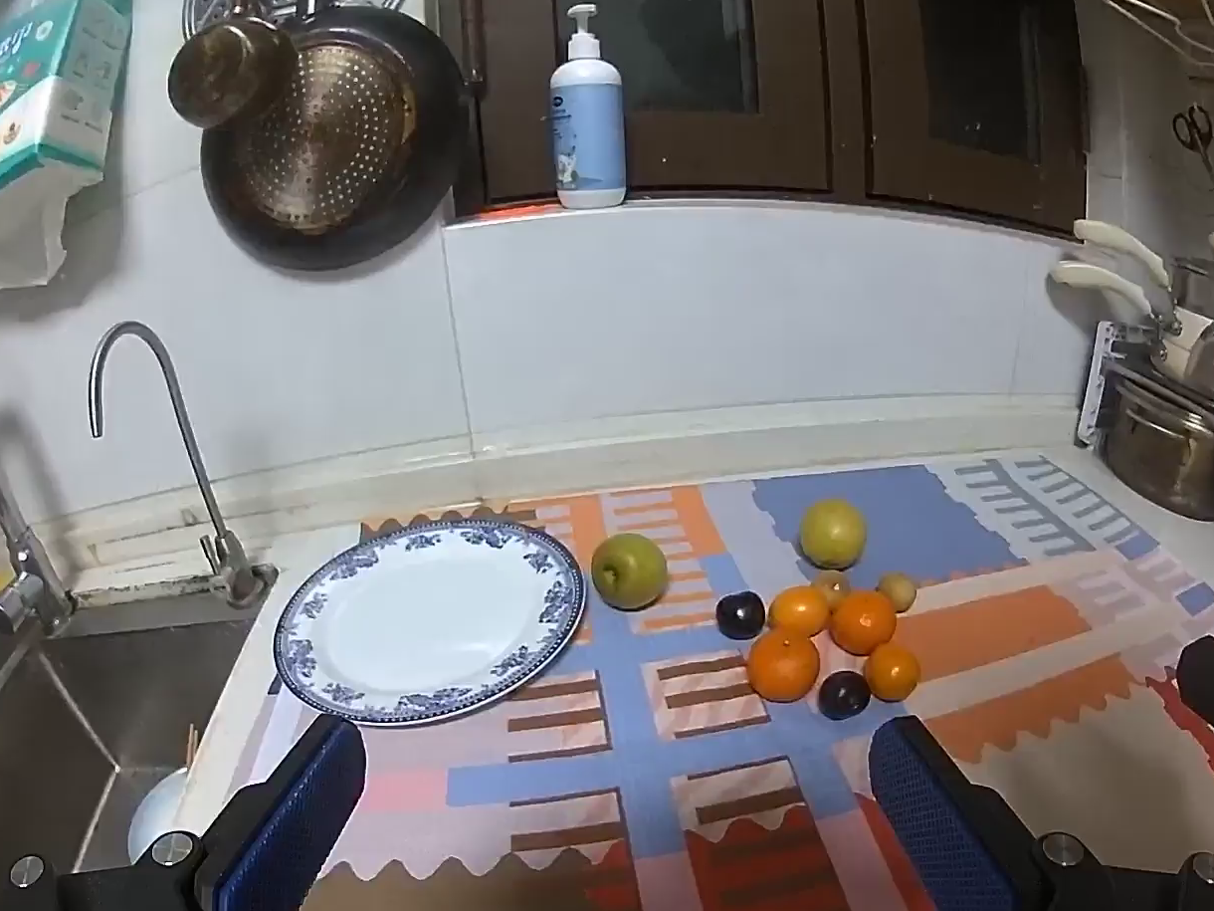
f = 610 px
What gripper opening do I need for the green apple at (626, 564)?
1) 8.3cm 2) 4.8cm
=> 2)
Could you tell me how far apart the yellow-green fruit at (831, 528) and the green apple at (626, 564) really are?
1) 14.7cm 2) 9.4cm
=> 1)
